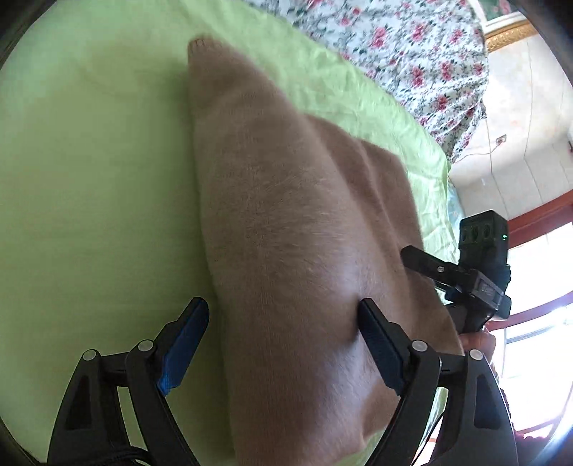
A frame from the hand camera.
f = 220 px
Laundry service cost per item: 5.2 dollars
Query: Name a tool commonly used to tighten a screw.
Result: A screwdriver
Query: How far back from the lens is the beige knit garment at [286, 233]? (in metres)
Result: 0.103 m.
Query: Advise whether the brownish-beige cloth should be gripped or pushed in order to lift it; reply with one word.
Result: Gripped
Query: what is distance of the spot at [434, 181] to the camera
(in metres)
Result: 0.502 m.
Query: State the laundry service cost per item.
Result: The laundry service costs 5.2 dollars per item.
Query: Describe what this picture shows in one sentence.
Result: A brownish-beige piece of fabric is bunched up above a light green surface, with black gripper parts at the lower edge and another black gripper on the right.
